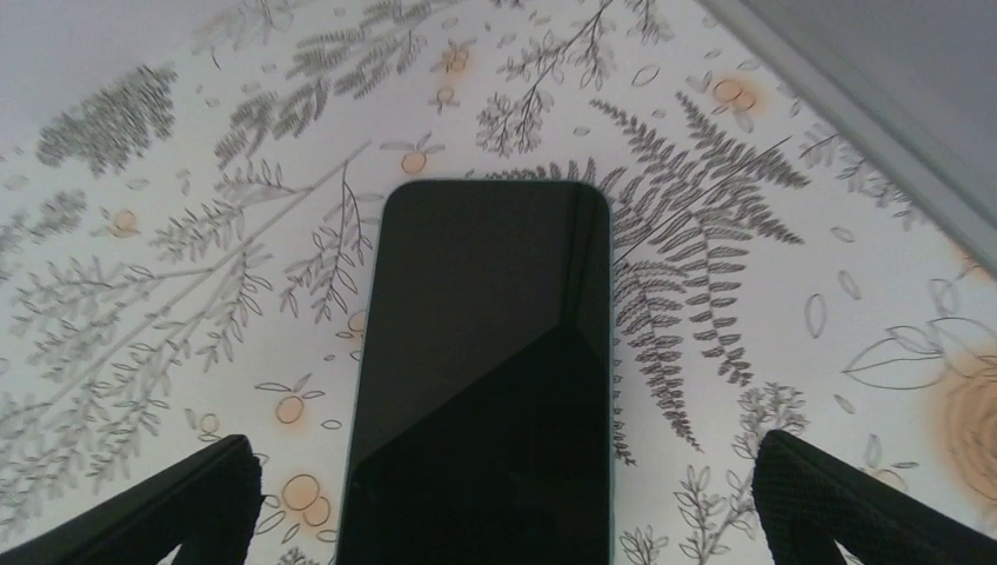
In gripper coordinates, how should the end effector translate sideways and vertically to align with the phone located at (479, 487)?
0.8 cm left / 3.5 cm down
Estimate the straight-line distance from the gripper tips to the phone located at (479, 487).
4.6 cm
